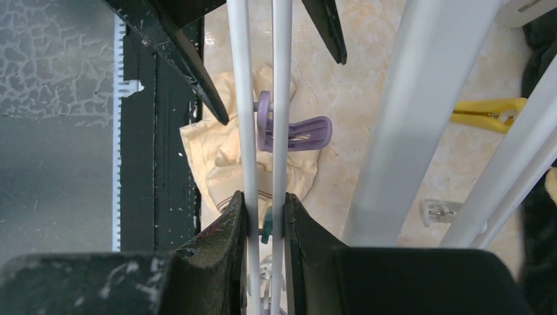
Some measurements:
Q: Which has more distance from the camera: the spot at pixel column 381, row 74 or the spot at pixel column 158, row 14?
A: spot at pixel column 381, row 74
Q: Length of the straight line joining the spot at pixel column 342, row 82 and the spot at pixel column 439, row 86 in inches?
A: 11.8
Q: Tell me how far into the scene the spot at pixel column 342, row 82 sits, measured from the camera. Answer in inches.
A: 14.9
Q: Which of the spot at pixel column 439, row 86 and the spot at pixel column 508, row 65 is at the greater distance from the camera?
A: spot at pixel column 508, row 65
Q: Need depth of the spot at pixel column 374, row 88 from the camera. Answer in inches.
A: 14.7
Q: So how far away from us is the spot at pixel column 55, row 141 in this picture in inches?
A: 16.6
